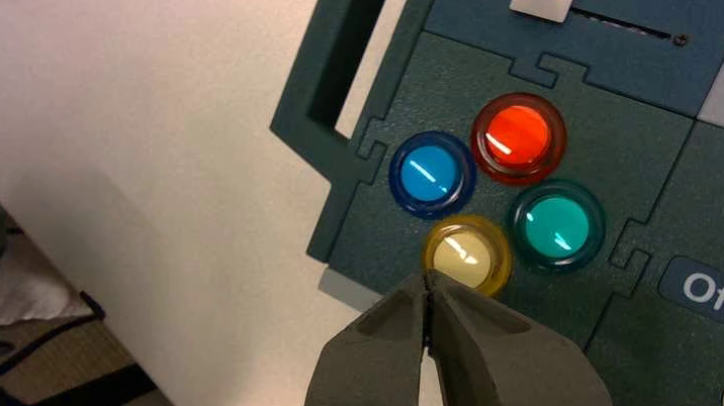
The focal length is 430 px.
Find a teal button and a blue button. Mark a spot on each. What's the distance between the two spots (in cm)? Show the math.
Teal button: at (555, 216), depth ≈ 14.1 cm
Blue button: at (430, 170), depth ≈ 15.3 cm
Difference in the image plane ≈ 4.4 cm
Depth difference = 15.3 - 14.1 = 1.2 cm
Straight-line distance = √(difference in the image plane² + depth difference²) = √(4.4² + 1.2²) = 4.6 cm
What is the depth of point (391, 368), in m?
0.076
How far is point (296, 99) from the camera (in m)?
0.175
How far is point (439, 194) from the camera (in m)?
0.153
